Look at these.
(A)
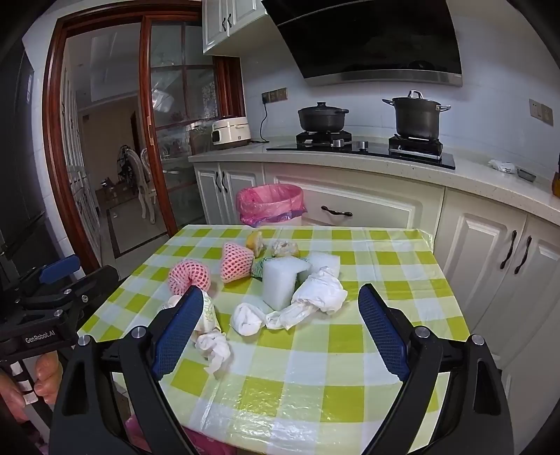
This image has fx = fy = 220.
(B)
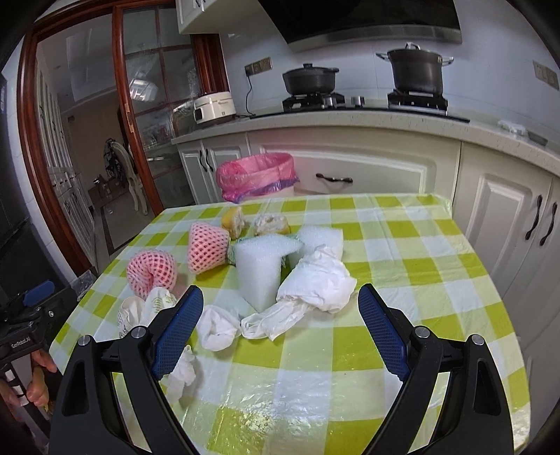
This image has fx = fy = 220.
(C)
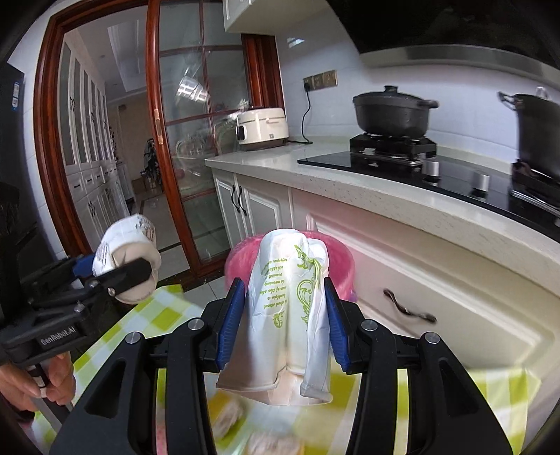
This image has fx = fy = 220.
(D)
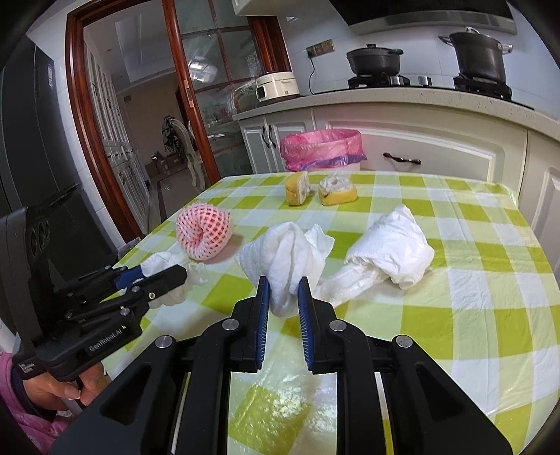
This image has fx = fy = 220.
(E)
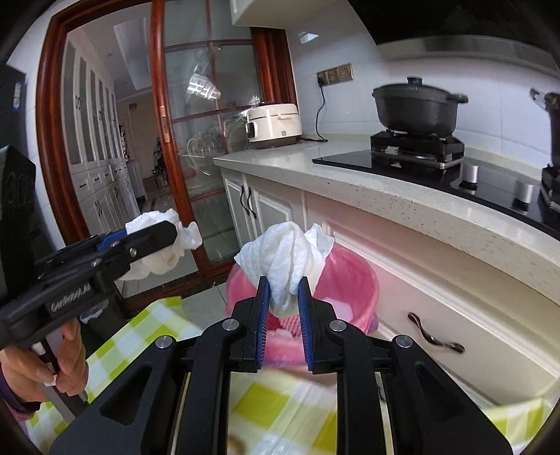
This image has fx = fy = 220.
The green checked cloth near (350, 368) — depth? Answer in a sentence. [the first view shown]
The estimated depth of the green checked cloth near (350, 368) from the camera is 0.256 m.
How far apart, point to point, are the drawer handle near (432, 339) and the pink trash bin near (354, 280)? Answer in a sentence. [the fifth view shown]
The direct distance between the drawer handle near (432, 339) and the pink trash bin near (354, 280) works out to 0.185 m.
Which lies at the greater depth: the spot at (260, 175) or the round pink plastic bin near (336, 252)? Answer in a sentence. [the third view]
Between the spot at (260, 175) and the round pink plastic bin near (336, 252), the one lying at greater depth is the spot at (260, 175).
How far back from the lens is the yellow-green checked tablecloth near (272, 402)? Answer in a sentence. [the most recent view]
The estimated depth of the yellow-green checked tablecloth near (272, 402) from the camera is 0.215 m.
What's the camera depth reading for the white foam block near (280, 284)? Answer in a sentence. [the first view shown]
Measured from the camera, the white foam block near (280, 284) is 0.353 m away.
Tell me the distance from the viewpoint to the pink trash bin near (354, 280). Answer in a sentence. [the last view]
From where the picture was taken, the pink trash bin near (354, 280) is about 0.374 m away.
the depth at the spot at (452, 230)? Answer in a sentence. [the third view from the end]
The spot at (452, 230) appears at a camera distance of 0.215 m.
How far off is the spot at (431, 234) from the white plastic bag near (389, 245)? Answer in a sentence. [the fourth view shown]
The real-world distance between the white plastic bag near (389, 245) and the spot at (431, 234) is approximately 0.134 m.
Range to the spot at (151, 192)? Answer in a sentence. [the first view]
The z-distance from the camera to the spot at (151, 192) is 2.383 m.
